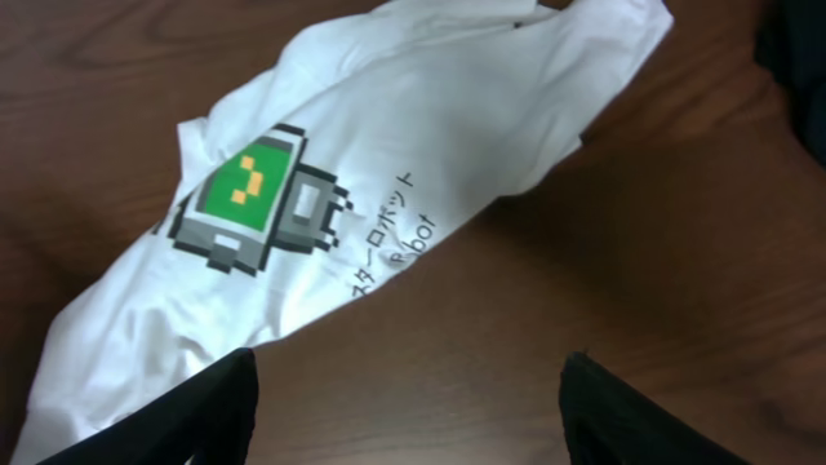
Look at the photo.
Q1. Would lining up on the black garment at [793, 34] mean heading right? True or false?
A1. true

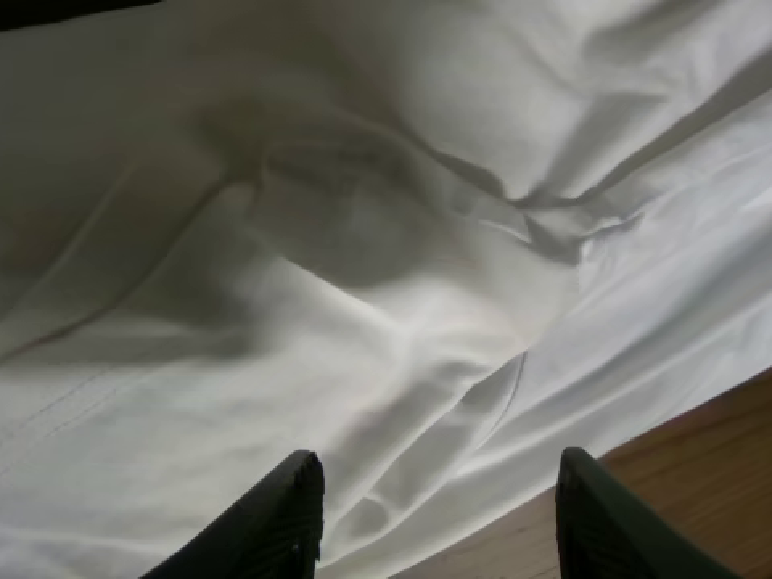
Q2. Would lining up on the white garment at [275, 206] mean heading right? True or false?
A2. false

